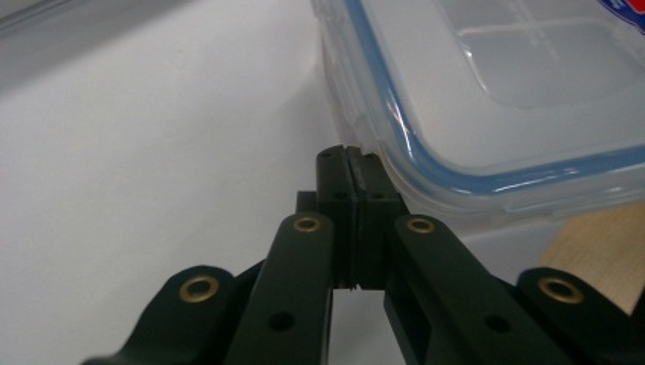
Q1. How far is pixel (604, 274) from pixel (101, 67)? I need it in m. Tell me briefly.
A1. About 0.247 metres, straight-line.

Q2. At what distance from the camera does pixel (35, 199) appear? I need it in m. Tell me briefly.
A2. Looks like 0.132 metres.

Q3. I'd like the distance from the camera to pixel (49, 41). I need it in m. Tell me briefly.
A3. 0.167 metres.

